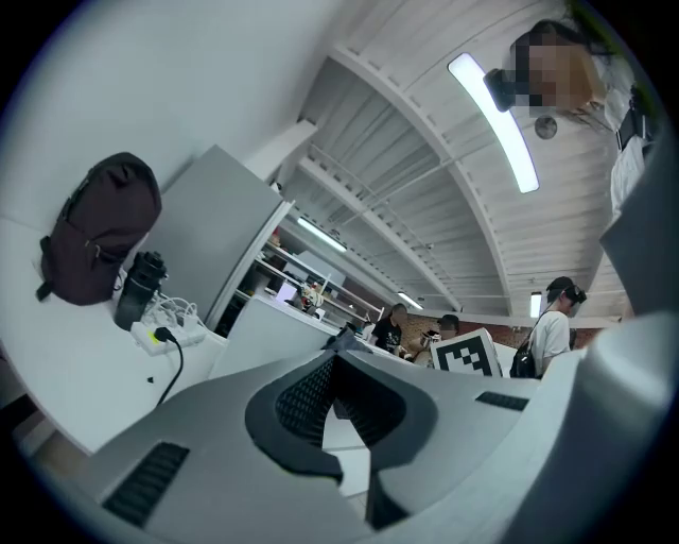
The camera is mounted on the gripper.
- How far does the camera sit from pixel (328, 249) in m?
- About 4.4 m.
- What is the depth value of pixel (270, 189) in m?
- About 0.8 m.
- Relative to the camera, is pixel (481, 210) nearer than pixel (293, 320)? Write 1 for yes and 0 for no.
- 0
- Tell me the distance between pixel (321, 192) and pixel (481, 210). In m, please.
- About 2.5 m.
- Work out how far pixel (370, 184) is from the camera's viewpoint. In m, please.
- About 2.2 m.
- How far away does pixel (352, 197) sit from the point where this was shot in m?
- About 2.5 m.
